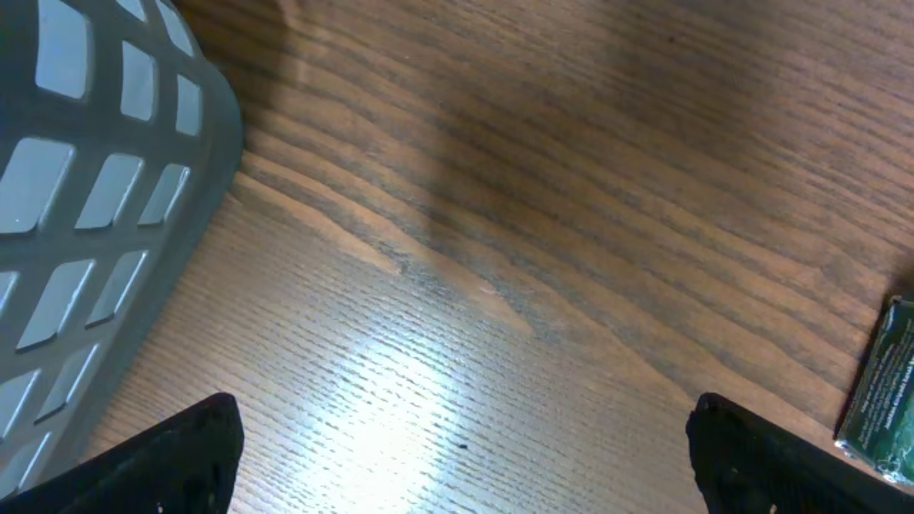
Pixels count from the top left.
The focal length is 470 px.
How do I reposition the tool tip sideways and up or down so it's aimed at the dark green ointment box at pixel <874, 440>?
0.155 m right, 0.064 m down
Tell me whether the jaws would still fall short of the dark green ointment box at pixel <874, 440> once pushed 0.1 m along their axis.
No
